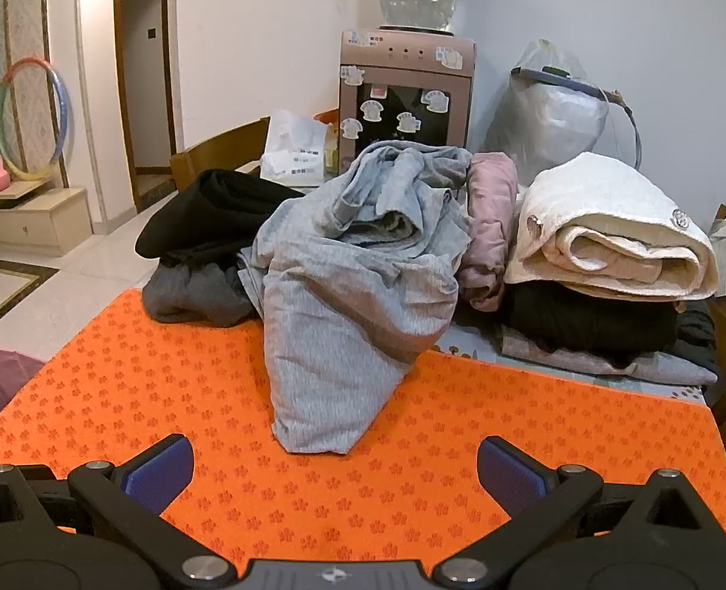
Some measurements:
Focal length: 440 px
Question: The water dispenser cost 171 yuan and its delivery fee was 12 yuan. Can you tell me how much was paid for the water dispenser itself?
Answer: 171 yuan

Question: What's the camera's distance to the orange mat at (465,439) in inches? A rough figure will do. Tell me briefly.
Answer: I'd say 15 inches.

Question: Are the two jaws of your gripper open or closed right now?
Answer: Open

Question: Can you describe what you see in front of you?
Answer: A crumpled grey garment lies on an orange patterned cloth in front of piles of other clothes, with a water dispenser and a stuffed plastic bag behind them.

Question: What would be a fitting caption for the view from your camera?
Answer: Laundry waiting on a table

